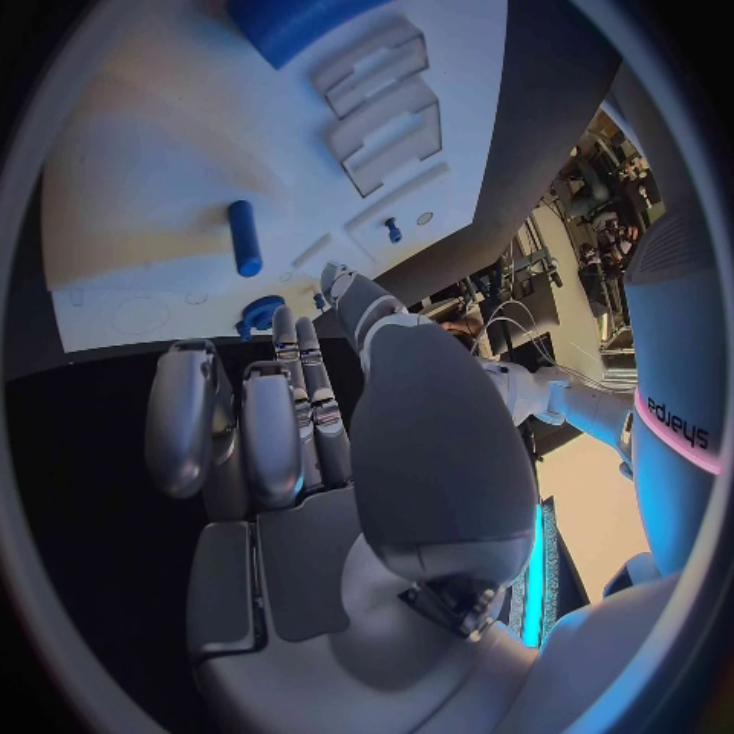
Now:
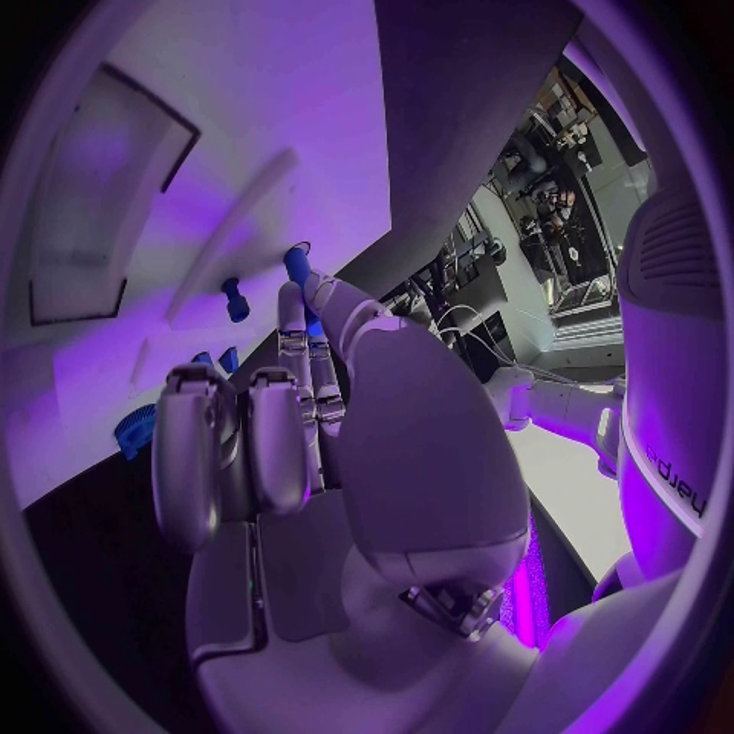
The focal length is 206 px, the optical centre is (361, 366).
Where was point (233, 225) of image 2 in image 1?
[409, 188]
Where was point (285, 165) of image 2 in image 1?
[439, 169]
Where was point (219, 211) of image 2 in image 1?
[407, 178]
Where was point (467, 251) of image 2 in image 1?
[524, 266]
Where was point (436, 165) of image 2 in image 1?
[507, 184]
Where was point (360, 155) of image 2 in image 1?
[469, 172]
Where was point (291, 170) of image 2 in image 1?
[441, 172]
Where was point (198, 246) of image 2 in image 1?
[389, 191]
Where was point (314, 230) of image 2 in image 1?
[435, 207]
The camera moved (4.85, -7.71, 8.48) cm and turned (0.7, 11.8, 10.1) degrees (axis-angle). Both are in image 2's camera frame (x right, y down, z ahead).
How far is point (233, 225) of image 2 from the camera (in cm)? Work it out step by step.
Match in image 1: (409, 188)
Lens distortion: too large to triangulate
Estimated depth ≈ 7.8 cm
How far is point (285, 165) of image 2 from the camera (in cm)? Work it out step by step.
Match in image 1: (439, 169)
Lens distortion: too large to triangulate
Estimated depth ≈ 7.2 cm
